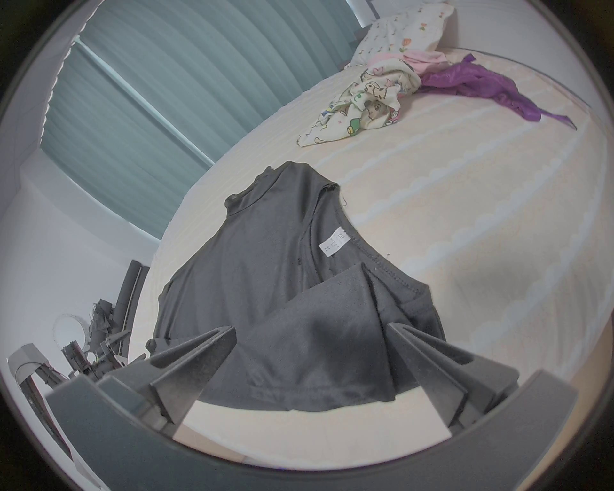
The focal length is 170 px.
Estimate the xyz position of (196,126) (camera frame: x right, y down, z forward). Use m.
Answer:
(-0.970, -1.051, 1.094)

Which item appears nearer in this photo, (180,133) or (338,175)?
(338,175)

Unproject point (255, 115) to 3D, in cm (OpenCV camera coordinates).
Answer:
(-43.9, -111.1, 115.3)

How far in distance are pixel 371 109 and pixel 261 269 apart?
32.3cm

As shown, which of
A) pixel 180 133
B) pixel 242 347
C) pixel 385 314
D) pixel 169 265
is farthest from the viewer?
pixel 180 133

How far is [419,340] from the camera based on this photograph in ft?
0.209

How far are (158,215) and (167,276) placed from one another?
192.1 cm

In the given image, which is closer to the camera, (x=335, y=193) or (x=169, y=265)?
(x=335, y=193)

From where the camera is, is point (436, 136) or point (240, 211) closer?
point (436, 136)

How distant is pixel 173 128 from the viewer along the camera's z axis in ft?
3.396

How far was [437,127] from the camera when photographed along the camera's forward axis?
0.178m

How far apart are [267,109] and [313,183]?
1419 millimetres

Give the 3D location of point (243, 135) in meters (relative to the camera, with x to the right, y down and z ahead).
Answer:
(-0.563, -0.992, 1.266)

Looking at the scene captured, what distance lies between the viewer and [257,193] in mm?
333

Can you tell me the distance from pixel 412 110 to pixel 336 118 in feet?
0.497

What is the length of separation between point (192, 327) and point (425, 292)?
33.8 cm

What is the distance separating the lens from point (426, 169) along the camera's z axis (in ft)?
0.530

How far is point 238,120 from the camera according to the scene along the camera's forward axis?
1152mm

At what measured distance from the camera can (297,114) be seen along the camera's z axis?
57.7 centimetres

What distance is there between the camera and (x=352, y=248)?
0.166 m

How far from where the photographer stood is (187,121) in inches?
40.77

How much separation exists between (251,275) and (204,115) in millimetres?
1620

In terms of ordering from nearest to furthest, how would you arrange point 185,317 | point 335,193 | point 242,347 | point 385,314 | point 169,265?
point 385,314
point 242,347
point 335,193
point 185,317
point 169,265
